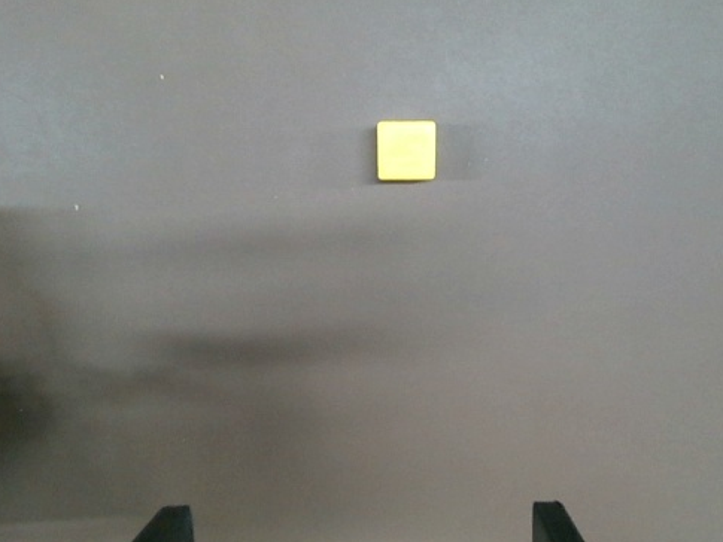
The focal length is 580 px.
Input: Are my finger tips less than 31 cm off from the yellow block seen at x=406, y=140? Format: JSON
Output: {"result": false}
